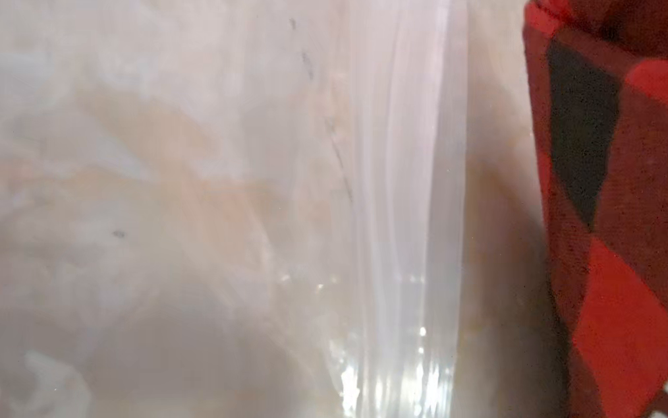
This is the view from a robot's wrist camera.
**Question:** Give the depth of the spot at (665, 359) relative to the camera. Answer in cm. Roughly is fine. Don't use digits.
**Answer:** nine centimetres

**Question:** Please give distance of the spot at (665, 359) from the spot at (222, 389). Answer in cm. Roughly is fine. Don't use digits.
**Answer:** ten centimetres

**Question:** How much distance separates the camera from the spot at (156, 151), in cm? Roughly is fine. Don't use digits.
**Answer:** eleven centimetres

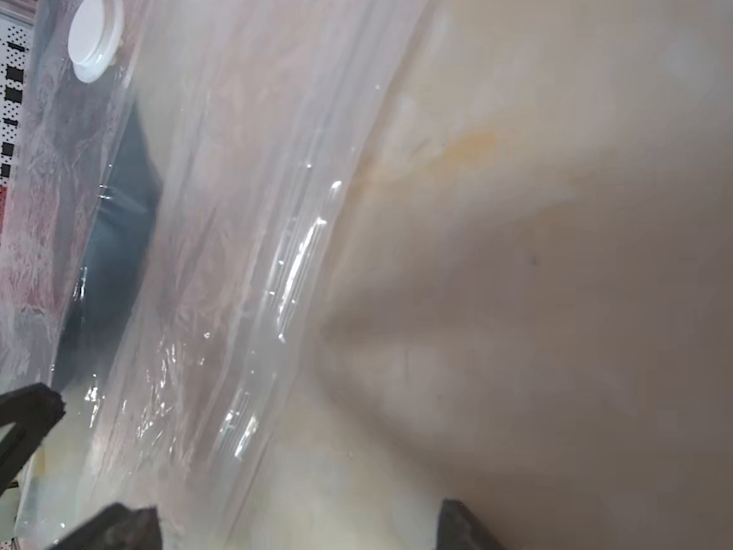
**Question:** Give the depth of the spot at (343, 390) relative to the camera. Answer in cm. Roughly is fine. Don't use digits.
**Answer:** thirteen centimetres

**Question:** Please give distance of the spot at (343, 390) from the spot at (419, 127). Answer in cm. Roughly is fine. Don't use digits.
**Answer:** seven centimetres

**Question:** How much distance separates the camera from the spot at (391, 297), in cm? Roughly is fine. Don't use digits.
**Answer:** twelve centimetres

